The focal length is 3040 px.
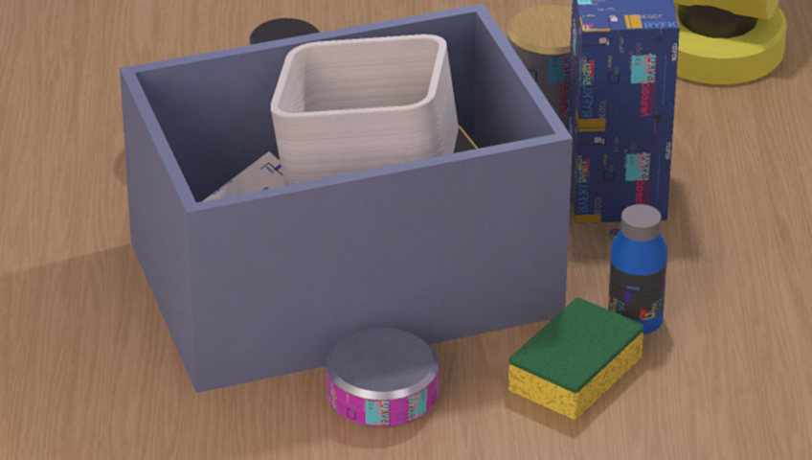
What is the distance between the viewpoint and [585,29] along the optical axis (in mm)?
2375

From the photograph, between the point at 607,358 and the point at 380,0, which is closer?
the point at 607,358

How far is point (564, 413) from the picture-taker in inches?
90.01

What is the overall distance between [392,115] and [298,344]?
192mm

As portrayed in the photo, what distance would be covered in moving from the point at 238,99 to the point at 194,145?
0.171 feet

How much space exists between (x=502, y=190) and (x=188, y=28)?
1.731 ft

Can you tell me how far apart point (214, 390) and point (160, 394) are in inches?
1.63

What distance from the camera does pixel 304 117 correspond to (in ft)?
7.490

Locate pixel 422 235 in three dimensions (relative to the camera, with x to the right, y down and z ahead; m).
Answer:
(0.013, 0.004, 2.294)

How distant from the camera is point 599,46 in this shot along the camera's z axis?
93.86 inches

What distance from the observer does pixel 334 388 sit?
2.275 meters

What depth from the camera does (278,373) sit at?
7.631 feet

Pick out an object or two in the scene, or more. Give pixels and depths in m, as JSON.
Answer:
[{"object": "box", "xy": [621, 105], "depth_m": 2.419}, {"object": "bin", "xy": [358, 87], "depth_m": 2.397}]

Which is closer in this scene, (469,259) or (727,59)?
(469,259)

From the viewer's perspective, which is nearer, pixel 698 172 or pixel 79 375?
pixel 79 375

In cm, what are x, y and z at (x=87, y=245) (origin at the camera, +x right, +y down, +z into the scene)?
(-25.8, 1.3, 246.1)

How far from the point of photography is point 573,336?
7.595ft

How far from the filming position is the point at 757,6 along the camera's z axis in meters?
2.604
